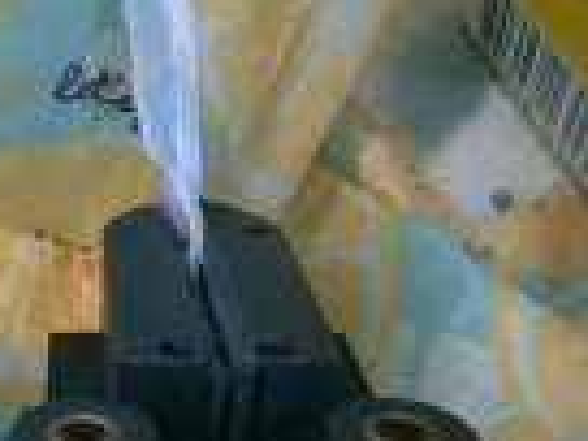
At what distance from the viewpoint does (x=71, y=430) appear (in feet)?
0.24

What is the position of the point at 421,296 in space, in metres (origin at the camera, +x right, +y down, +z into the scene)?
(0.015, 0.009, 0.121)

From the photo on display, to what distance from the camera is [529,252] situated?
139mm

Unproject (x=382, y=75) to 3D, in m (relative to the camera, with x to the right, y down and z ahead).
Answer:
(0.013, -0.023, 0.159)

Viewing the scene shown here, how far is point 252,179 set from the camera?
0.12 metres

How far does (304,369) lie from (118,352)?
0.02 meters

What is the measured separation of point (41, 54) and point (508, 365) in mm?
78

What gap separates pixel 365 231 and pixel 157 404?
5.3 cm

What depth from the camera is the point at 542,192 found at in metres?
0.15

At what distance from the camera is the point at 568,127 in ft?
0.48

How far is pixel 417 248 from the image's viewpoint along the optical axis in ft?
0.41

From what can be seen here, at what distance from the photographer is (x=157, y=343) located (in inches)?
3.19

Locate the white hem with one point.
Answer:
(153, 15)

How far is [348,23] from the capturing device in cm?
12.5

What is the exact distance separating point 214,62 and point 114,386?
0.161ft
